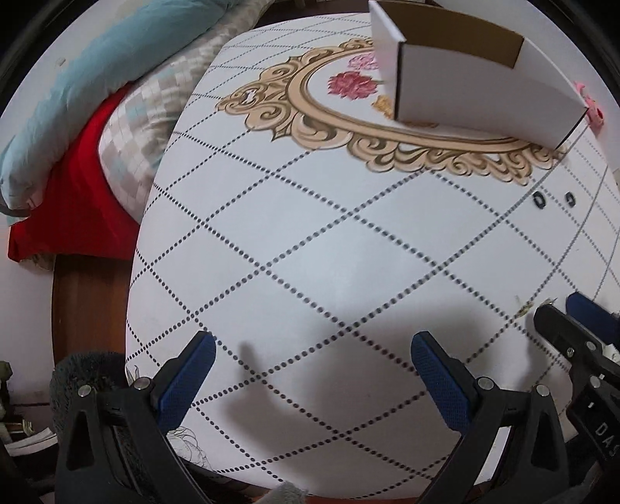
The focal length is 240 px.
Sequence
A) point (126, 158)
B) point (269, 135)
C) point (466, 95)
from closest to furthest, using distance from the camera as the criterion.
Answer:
1. point (466, 95)
2. point (269, 135)
3. point (126, 158)

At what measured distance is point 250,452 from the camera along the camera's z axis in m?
0.121

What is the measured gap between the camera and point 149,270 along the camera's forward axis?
0.165 m

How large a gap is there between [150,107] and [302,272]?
317 millimetres

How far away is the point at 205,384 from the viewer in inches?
5.37

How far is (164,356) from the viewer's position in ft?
0.481

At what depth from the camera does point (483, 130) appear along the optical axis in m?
0.134

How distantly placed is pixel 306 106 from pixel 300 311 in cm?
16.3

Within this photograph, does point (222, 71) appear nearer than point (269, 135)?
No

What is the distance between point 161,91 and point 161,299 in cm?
30.3

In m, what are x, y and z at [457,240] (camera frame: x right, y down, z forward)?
(0.089, -0.014, 0.125)

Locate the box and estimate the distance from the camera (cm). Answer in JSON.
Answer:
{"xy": [477, 93], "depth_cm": 10.0}

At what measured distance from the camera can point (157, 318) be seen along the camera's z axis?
15.4 centimetres

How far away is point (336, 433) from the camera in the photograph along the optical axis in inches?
4.56

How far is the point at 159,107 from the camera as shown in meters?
0.227

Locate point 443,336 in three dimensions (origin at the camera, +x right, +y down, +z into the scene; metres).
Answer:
(0.075, 0.042, 0.116)

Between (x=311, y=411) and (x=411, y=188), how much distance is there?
0.150 m

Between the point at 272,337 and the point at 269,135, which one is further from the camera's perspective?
the point at 269,135
